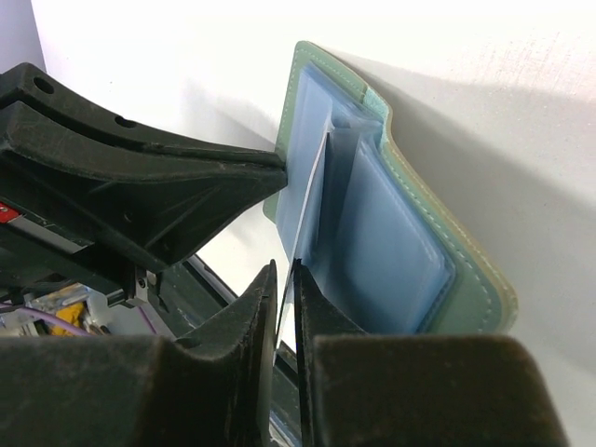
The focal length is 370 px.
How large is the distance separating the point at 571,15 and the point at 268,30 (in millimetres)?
130

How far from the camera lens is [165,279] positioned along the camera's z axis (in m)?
0.412

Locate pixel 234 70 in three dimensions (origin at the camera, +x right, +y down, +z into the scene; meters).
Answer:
(-0.039, -0.091, 0.214)

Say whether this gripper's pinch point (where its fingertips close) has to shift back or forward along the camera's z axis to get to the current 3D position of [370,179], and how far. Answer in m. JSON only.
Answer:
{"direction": "back", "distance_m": 0.022}

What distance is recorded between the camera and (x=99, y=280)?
0.169m

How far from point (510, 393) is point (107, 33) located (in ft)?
1.309

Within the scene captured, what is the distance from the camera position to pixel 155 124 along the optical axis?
1.021 ft

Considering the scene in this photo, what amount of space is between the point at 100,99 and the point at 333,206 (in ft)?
1.170

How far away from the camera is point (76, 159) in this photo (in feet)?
0.441

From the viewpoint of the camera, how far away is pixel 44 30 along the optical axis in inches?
18.08

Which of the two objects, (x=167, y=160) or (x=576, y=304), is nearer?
(x=576, y=304)

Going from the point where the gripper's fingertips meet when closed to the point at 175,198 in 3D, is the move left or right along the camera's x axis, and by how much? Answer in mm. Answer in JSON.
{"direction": "left", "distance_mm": 54}

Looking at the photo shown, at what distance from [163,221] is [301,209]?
6.9 cm

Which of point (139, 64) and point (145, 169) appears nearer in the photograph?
point (145, 169)

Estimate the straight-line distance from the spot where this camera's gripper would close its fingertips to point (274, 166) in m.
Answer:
0.070

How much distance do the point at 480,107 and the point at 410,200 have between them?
0.147ft

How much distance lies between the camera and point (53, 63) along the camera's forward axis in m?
0.477

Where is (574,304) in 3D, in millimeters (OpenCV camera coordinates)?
(92, 26, 121)

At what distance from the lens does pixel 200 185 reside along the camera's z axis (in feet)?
0.575

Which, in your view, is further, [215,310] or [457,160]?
[215,310]

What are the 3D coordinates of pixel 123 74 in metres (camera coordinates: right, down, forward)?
(-0.160, -0.137, 0.328)

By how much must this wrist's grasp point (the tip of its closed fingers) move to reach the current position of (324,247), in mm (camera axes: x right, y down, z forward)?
(17, -10, 10)

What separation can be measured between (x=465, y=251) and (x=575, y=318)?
0.193 feet

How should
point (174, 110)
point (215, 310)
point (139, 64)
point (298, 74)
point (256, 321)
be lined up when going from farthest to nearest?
point (215, 310) > point (139, 64) > point (174, 110) > point (298, 74) > point (256, 321)

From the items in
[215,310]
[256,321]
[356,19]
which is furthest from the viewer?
[215,310]

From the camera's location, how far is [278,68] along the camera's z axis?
187mm

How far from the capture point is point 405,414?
0.030m
